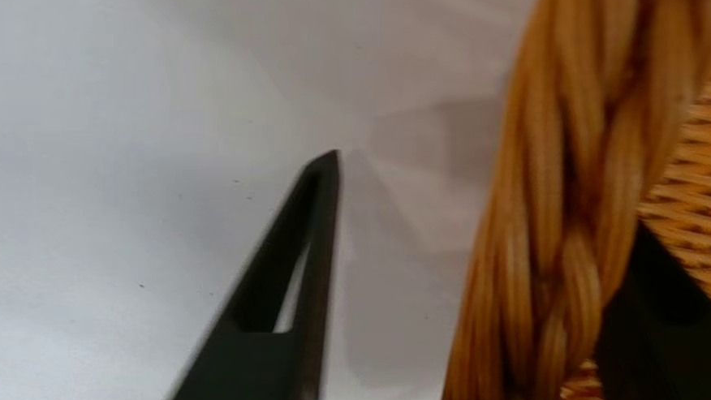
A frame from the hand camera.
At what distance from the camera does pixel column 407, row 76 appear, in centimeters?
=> I'd say 13.3 cm.
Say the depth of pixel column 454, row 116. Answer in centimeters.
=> 14.0 cm or so.
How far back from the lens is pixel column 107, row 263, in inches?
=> I'd estimate 6.1 in.
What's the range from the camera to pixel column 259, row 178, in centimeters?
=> About 14.5 cm.
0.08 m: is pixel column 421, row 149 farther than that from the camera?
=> Yes.
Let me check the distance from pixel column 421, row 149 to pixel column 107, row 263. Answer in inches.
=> Just about 3.7 in.
